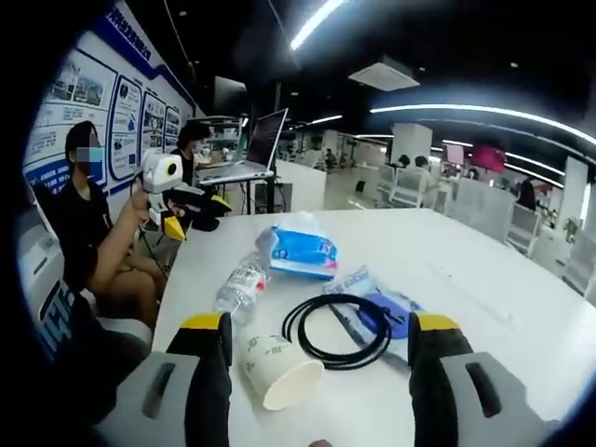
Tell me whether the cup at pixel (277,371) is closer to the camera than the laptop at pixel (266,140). Yep
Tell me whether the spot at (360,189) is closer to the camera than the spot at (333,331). Nope
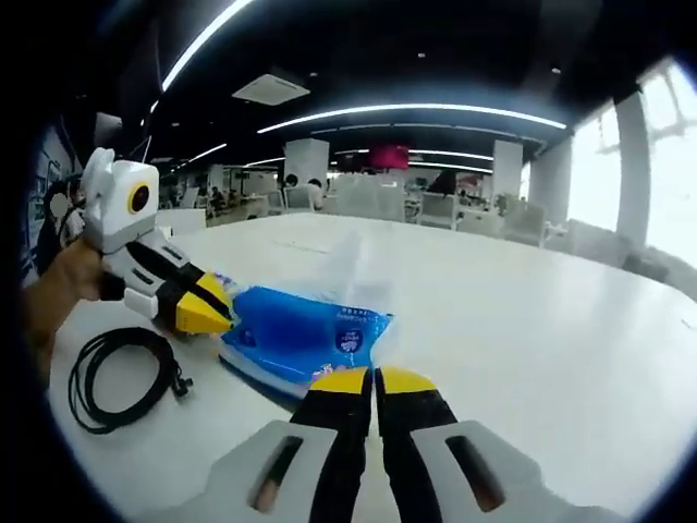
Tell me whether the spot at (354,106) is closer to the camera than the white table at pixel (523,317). Nope
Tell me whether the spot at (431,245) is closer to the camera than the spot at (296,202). Yep
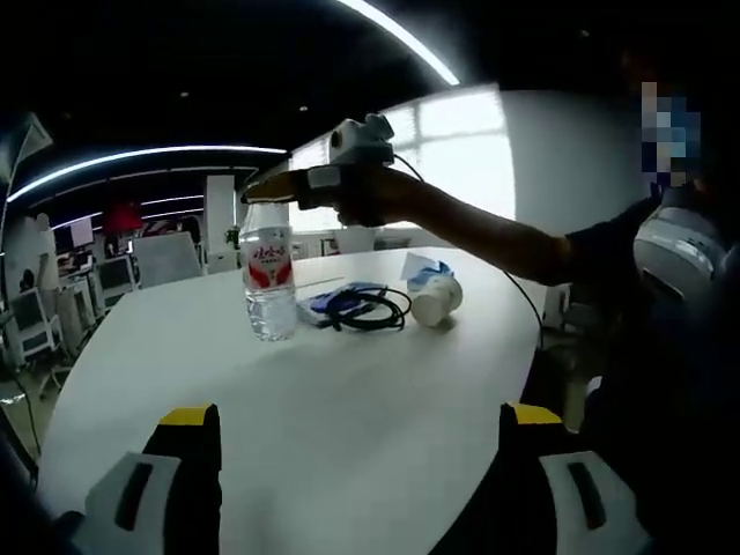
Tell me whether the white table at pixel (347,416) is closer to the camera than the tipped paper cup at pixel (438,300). Yep
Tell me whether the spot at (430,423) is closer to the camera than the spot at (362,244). Yep
